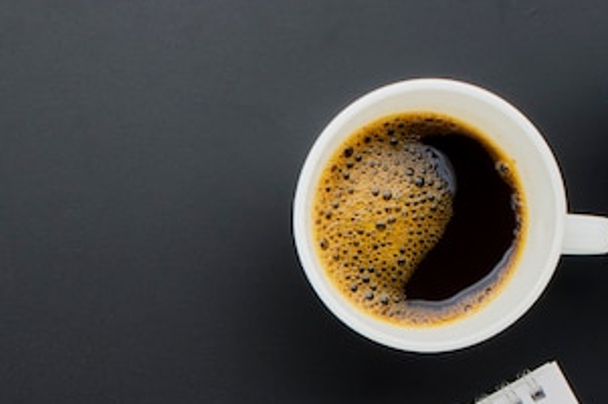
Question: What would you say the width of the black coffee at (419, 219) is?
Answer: 6.3 centimeters

